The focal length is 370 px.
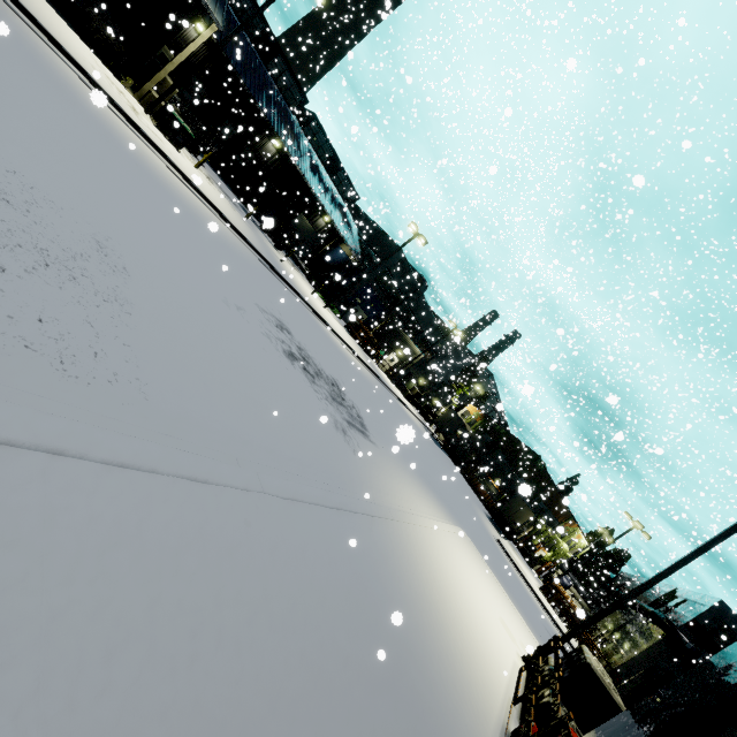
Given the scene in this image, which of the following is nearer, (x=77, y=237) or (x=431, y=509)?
(x=77, y=237)

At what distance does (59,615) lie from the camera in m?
2.14

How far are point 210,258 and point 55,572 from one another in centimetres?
1054

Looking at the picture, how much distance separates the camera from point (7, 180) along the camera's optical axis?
496cm

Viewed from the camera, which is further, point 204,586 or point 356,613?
point 356,613

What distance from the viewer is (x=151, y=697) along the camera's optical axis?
2258mm

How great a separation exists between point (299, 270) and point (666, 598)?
49.8 meters

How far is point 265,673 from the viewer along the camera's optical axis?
3070 millimetres

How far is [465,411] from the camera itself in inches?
2366

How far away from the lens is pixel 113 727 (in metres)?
2.01

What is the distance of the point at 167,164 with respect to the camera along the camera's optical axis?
14711mm

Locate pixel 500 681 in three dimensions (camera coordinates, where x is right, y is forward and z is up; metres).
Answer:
(2.85, 7.98, -6.77)

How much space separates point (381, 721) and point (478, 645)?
5.55 metres

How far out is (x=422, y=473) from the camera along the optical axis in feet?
64.3

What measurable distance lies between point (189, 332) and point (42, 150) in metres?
3.96

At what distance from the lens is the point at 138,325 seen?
538 cm

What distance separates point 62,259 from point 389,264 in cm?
3860

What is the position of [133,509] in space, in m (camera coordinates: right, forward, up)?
(-1.91, 2.99, -1.15)

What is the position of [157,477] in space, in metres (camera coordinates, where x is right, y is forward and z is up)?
(-1.97, 3.44, -1.02)

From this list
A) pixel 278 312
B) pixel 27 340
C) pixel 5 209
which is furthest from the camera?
pixel 278 312

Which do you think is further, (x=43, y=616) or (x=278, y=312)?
(x=278, y=312)

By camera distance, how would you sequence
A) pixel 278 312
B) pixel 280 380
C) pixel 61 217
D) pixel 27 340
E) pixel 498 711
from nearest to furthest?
1. pixel 27 340
2. pixel 61 217
3. pixel 498 711
4. pixel 280 380
5. pixel 278 312

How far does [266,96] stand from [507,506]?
142 feet
